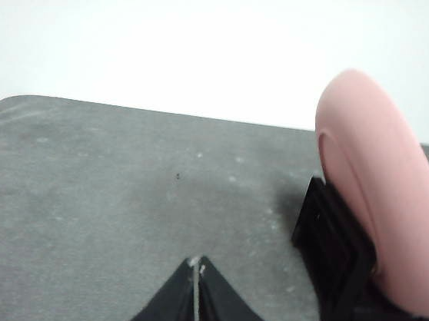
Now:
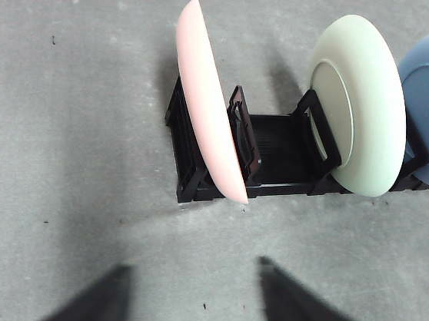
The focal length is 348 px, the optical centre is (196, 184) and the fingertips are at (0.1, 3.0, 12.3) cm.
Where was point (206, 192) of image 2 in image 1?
[368, 317]
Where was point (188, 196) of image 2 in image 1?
out of view
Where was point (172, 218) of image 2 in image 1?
out of view
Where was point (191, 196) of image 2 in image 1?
out of view
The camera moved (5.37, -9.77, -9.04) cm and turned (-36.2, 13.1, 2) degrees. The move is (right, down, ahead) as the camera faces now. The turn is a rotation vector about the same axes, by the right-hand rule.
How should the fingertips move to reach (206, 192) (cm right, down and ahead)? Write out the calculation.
Match in image 1: (368, 317)
Lens distortion: small
Without the rotation = (368, 317) rotated by (36.2, -13.1, -2) degrees = (273, 82)
Disparity in y = 82 − 192 = -110 px
Pixels from centre = 82 − 184 = -102 px
Depth = (focal length × move down − pixels from centre × move ahead) / disparity = (348 × (-9.77) − (-102) × (-9.04)) / (-110) = (-3399.96 − 922.08) / (-110) = -4322.04 / (-110) = 39.3 cm
Right of the camera = (x − centre x) × depth / focal length = (206 − 196) × 39.3 / 348 = 1.1 cm
Down from the camera = (y − centre y) × depth / focal length = (192 − 184) × 39.3 / 348 = 0.9 cm
From the fingertips = (right, down, depth) − fingertips = (1.1, 0.9, 39.3) − (0.1, 3.0, 12.3) = (1.0, -2.1, 27.0) cm
If I closed now, would that point be between the fingertips? no
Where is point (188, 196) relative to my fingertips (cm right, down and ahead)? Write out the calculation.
Match in image 1: out of view, so can't triangulate
Estimated depth ≈ 38.9 cm
Right of the camera = (x − centre x) × depth / focal length = (188 − 196) × 38.9 / 348 = -0.9 cm
Down from the camera = (y − centre y) × depth / focal length = (196 − 184) × 38.9 / 348 = 1.3 cm
From the fingertips = (right, down, depth) − fingertips = (-0.9, 1.3, 38.9) − (0.1, 3.0, 12.3) = (-1.0, -1.7, 26.6) cm
If I closed now, would that point be between the fingertips? no
